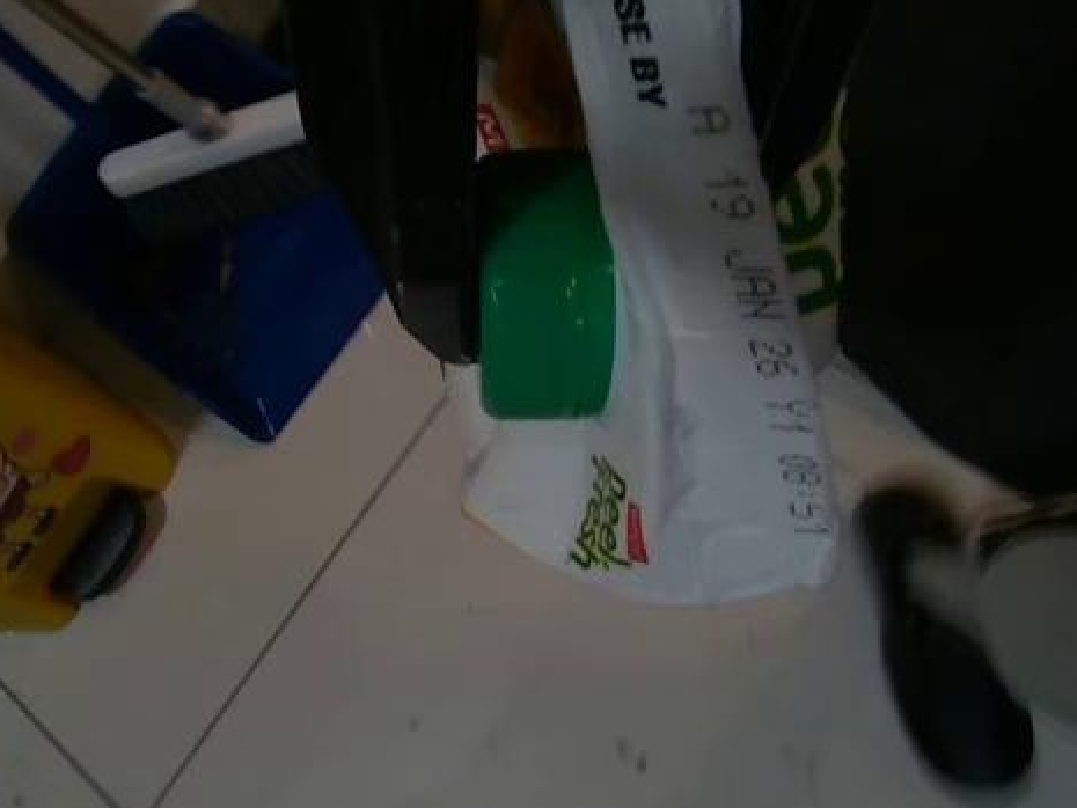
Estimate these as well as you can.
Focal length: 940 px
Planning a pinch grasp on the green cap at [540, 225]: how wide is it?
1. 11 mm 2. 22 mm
1
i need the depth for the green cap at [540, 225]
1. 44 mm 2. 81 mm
2
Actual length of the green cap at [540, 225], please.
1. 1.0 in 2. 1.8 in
1
